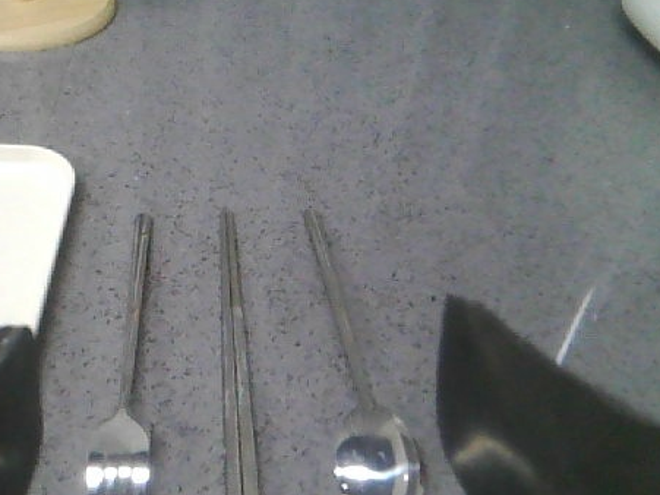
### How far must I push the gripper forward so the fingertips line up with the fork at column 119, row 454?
The gripper's remaining advance to be level with the fork at column 119, row 454 is 13.5 centimeters.

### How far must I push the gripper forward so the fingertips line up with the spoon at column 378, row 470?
The gripper's remaining advance to be level with the spoon at column 378, row 470 is 14.1 centimeters.

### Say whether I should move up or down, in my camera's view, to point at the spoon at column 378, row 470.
Per the wrist feed, pointing the jaws at the spoon at column 378, row 470 needs a move down.

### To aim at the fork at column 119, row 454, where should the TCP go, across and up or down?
Aiming the tool tip at the fork at column 119, row 454 without moving forward requires 4.8 centimeters to the left and 13.6 centimeters down.

